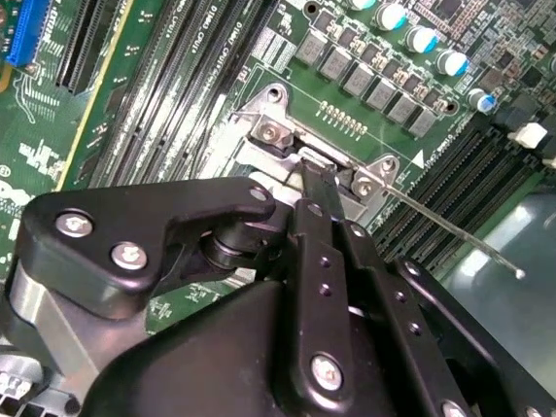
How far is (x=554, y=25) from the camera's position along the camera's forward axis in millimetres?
136

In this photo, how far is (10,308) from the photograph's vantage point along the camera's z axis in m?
0.07

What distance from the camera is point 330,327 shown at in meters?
0.07

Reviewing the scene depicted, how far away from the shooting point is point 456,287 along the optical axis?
18.5 centimetres

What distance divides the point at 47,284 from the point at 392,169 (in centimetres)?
13.3

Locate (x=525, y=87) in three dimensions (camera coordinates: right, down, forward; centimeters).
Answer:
(9.6, -4.7, 14.7)

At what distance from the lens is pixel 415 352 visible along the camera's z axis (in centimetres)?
7.6

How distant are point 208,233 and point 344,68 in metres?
0.08

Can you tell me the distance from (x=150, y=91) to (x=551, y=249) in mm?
171

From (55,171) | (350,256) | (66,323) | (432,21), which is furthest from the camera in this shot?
(55,171)

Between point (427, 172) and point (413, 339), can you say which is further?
point (427, 172)

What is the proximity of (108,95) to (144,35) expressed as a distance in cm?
2.4

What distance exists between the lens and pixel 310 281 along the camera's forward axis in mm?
83

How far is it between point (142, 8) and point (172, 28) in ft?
0.07

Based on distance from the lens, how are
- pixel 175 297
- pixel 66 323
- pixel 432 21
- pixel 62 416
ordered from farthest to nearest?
pixel 62 416 → pixel 175 297 → pixel 432 21 → pixel 66 323

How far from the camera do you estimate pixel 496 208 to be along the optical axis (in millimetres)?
169

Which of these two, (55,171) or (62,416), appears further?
(62,416)

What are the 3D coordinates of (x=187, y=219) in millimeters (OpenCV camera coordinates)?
(-21, 2, 89)

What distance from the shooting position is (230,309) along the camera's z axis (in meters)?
0.07

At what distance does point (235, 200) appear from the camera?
10.5 cm

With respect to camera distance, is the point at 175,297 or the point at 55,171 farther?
the point at 175,297

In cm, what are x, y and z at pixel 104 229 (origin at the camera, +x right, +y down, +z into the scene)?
(-3.3, 0.4, 7.2)

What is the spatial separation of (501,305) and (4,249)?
0.23m
